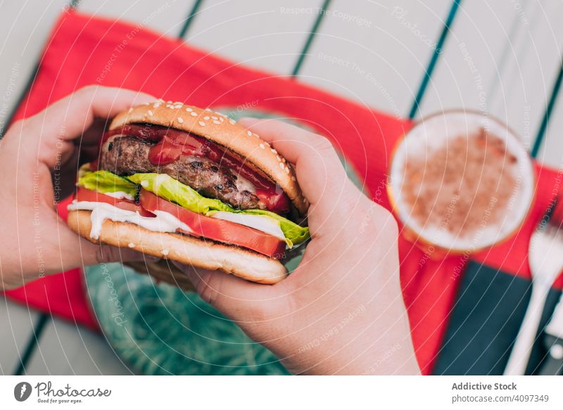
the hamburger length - 11 cm
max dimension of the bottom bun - 10 cm
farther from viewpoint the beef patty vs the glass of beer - the glass of beer
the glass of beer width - 8 cm
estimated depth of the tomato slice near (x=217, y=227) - 25 cm
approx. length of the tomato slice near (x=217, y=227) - 7 cm
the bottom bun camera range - 25 cm
